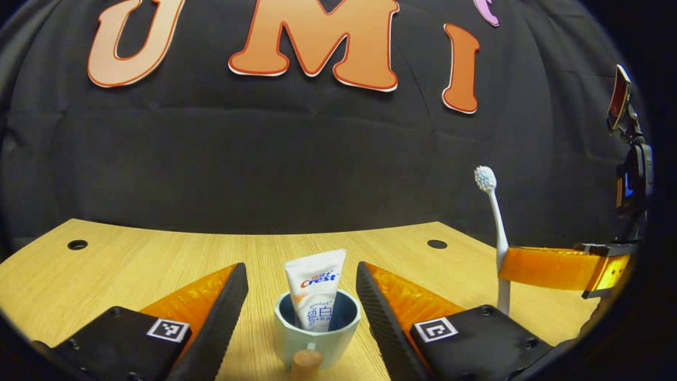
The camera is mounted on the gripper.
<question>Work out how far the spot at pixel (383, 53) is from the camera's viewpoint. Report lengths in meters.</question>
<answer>0.460</answer>
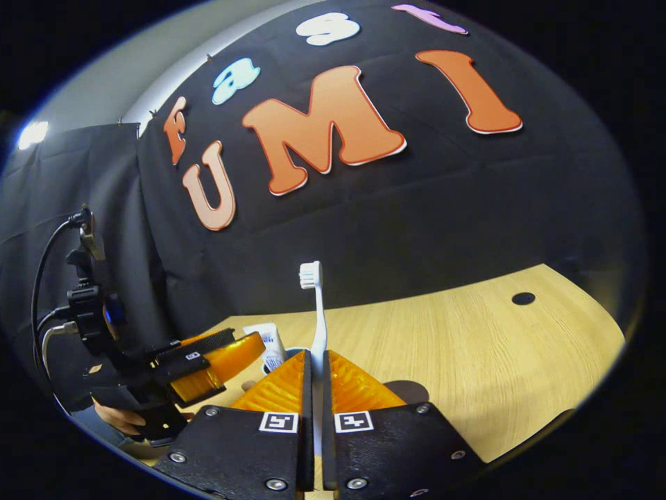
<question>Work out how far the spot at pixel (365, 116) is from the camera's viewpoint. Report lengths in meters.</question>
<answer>0.405</answer>
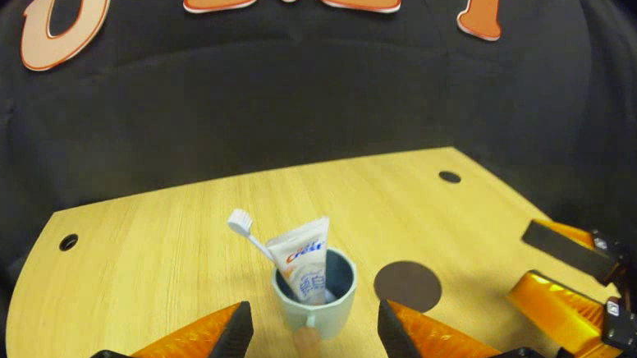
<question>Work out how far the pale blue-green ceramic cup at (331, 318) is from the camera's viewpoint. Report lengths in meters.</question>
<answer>0.220</answer>
